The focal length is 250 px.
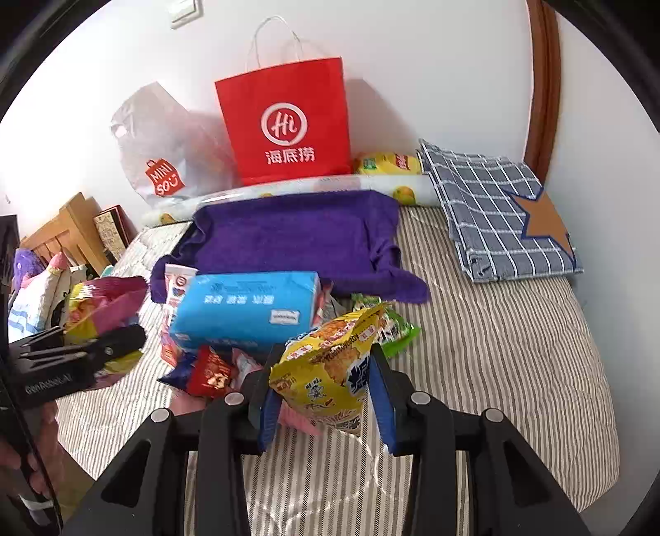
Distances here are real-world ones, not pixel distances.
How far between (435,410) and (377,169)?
18.87 inches

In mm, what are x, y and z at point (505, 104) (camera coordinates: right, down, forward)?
(414, -422, 357)

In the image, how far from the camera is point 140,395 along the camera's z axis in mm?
234

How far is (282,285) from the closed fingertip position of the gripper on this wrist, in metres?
0.14

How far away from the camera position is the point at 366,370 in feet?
0.34

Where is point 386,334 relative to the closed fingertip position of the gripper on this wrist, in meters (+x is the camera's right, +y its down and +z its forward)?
(0.057, 0.009, 0.106)

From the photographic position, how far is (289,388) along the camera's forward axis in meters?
0.09

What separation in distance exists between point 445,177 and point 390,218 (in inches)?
4.73

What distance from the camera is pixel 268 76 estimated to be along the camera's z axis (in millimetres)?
308

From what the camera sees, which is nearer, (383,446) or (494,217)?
(383,446)

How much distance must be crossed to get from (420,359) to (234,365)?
18.9cm

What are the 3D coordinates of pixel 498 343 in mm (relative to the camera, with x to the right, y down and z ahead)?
(201, 66, 242)

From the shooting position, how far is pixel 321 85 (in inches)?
12.48

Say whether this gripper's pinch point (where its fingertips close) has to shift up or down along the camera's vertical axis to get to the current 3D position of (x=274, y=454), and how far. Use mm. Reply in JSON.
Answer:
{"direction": "down", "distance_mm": 119}

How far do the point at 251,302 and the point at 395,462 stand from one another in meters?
0.20

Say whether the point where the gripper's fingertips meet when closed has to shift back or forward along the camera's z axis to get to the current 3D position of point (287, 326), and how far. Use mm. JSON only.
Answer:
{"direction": "forward", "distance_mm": 92}

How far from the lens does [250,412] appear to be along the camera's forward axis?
69mm

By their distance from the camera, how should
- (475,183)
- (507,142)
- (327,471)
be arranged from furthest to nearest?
(507,142) → (475,183) → (327,471)

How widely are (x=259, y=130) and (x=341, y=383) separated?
0.46 m

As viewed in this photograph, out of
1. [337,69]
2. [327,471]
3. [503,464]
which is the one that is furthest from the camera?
[337,69]

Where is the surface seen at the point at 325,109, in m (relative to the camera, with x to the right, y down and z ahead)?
(-0.001, -0.300, 0.351)

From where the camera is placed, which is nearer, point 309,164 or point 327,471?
point 327,471

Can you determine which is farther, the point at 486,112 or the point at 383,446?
the point at 486,112

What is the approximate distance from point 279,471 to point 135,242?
579mm

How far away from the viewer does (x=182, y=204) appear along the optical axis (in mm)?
458

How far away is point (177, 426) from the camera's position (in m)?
0.06

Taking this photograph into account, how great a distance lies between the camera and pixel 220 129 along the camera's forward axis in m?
0.48
